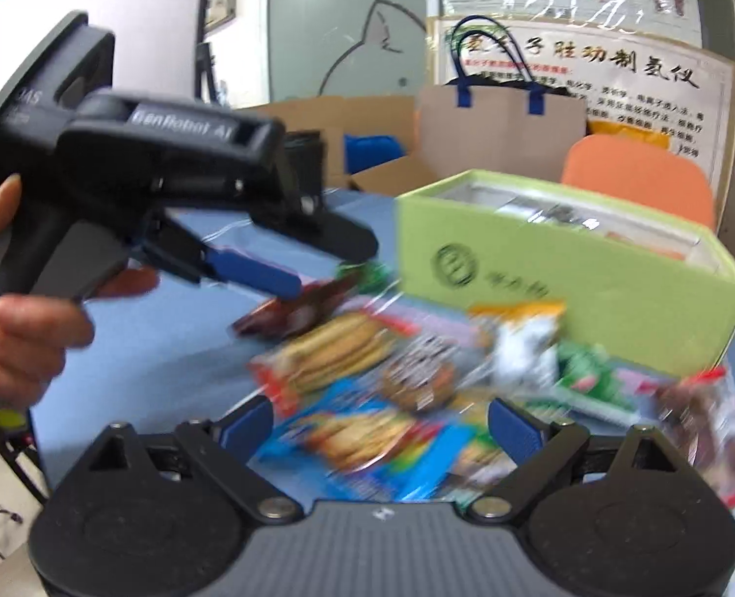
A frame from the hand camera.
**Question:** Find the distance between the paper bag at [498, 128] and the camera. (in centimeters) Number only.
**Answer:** 77.6

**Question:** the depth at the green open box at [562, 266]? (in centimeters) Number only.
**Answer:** 22.9

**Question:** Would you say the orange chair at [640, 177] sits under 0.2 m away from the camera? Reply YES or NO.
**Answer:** NO

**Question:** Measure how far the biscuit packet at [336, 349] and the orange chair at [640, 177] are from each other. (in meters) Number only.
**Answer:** 0.700

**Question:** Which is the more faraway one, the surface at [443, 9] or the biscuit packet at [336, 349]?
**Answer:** surface at [443, 9]

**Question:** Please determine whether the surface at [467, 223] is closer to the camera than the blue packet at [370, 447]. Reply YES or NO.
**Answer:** NO

